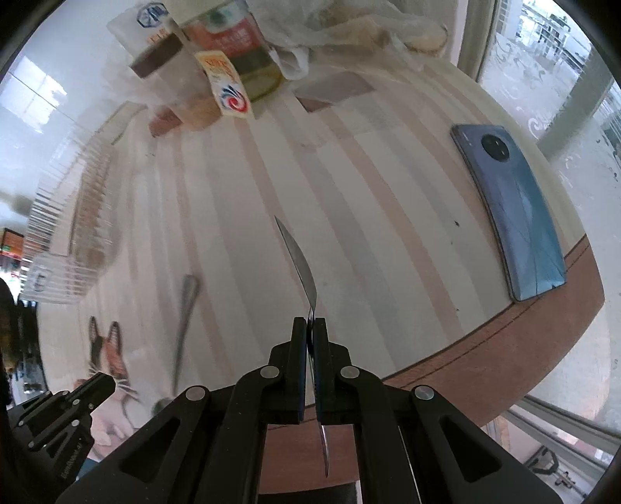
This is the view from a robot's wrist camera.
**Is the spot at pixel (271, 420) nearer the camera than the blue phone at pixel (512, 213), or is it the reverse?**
The spot at pixel (271, 420)

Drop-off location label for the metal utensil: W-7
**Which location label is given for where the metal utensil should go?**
W-7

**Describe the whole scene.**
A black gripper holds a thin metal utensil over a table with a striped cover and a brown edge. Another utensil lies to the left near a picture of a cat, and a blue device rests on the right. Jars, a packet and plastic bags sit at the far end, with a wire rack on the left.

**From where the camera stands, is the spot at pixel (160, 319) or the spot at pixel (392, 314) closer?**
The spot at pixel (392, 314)

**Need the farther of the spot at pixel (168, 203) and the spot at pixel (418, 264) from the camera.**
The spot at pixel (168, 203)

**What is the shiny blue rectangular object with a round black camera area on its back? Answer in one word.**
Phone

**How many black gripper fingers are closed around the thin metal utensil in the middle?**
Two fingers

